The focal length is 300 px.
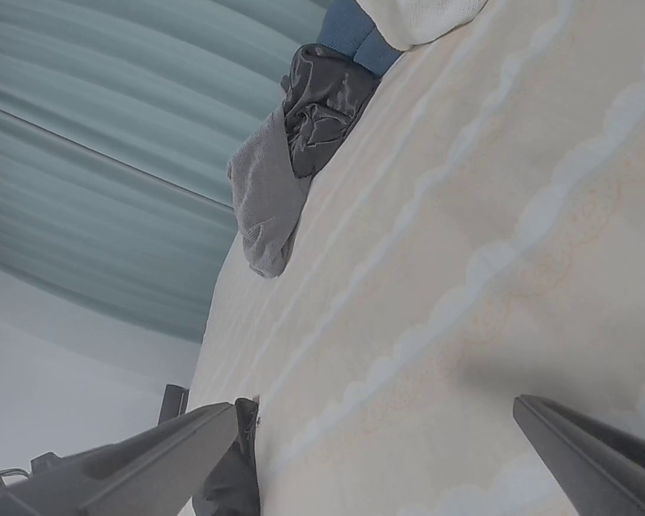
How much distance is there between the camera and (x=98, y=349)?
2.271 m

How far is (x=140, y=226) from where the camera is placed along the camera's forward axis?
1.856m

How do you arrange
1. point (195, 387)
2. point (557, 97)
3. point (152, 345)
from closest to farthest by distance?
point (557, 97) → point (195, 387) → point (152, 345)

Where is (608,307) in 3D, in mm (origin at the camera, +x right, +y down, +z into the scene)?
(83, 15, 66)

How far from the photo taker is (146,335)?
2567mm

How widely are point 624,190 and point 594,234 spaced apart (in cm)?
1.8

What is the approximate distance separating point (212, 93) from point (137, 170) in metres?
0.648

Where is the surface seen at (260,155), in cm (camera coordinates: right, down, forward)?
(-9.1, -14.5, 42.5)

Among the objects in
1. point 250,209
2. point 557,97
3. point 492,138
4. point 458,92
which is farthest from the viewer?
point 250,209

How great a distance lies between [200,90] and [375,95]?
1.346 m

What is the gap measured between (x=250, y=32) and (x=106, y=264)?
1871 mm

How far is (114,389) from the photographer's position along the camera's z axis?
7.647ft

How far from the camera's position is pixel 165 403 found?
2.321 metres

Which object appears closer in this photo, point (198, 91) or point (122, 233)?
point (198, 91)

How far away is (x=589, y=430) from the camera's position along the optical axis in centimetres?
5.4

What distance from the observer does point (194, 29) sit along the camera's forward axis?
1.147m

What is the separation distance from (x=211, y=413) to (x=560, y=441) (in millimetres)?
93

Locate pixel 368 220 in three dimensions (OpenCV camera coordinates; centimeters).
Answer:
(3.6, -2.9, 23.5)

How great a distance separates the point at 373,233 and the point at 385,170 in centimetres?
5.7

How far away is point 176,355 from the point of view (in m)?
2.599

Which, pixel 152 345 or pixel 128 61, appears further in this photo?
pixel 152 345

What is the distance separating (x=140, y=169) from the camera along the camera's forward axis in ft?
5.252

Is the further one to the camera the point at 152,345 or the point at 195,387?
the point at 152,345
